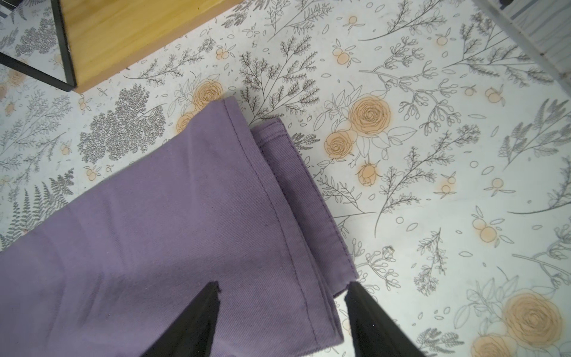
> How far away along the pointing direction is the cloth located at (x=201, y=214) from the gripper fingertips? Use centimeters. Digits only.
9.3
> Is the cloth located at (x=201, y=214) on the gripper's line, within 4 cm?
no
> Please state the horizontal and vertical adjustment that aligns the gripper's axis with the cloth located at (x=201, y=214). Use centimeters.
7.9 left and 2.6 down
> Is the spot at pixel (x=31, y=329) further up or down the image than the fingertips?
down
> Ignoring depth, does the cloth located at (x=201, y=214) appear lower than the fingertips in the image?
no
